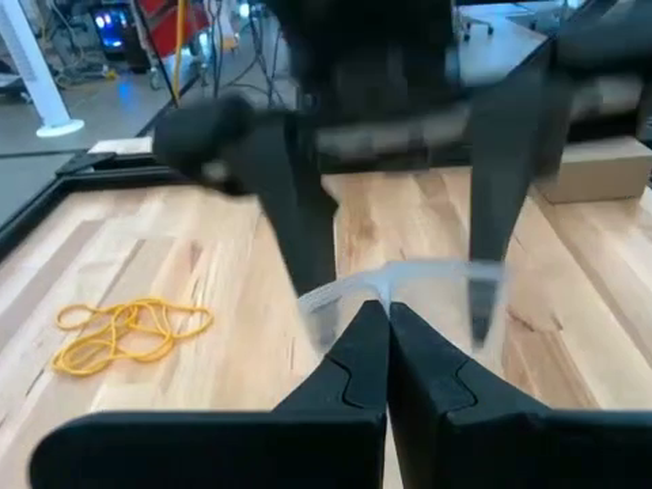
The camera sees pixel (x=583, y=347) at a depth of 12 inches.
Pixel (x=95, y=120) appears at a camera distance of 123 inches.
The scene depth at pixel (x=12, y=147) is 110 inches.
